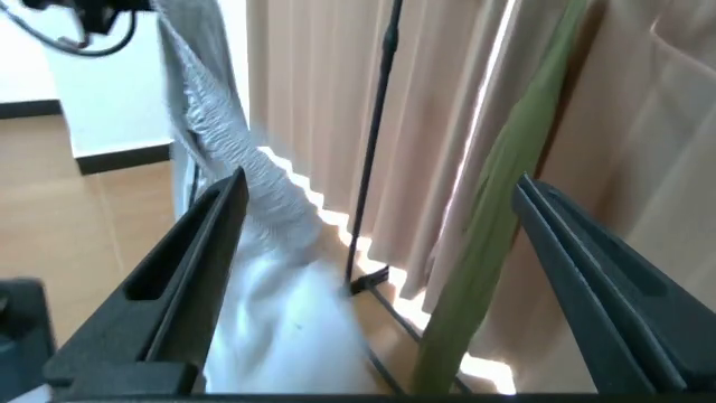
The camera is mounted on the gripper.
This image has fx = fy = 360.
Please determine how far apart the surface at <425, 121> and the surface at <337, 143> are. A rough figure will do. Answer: Roughly 17 in.
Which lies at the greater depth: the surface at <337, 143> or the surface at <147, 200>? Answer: The surface at <147, 200>.
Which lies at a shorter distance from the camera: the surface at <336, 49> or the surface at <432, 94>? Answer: The surface at <432, 94>.
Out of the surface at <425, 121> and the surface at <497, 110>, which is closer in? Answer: The surface at <497, 110>.
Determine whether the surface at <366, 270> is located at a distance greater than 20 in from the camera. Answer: Yes.
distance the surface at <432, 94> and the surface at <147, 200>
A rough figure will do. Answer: Roughly 48 in.
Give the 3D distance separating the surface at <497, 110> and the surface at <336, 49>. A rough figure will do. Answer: Roughly 21 in.
